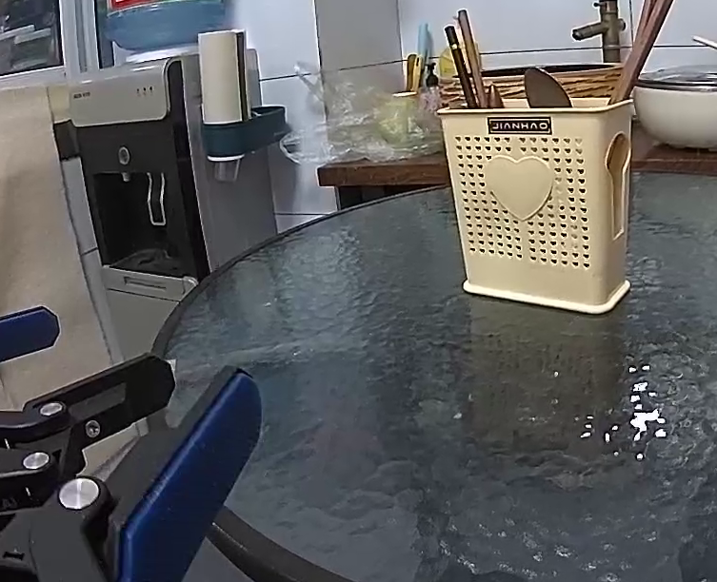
| the white pot at pixel (702, 116) z-depth | 800 mm |
| camera-to-point (359, 247) distance | 668 mm |
| less depth (point (303, 145) vs point (333, 419)) | point (333, 419) |
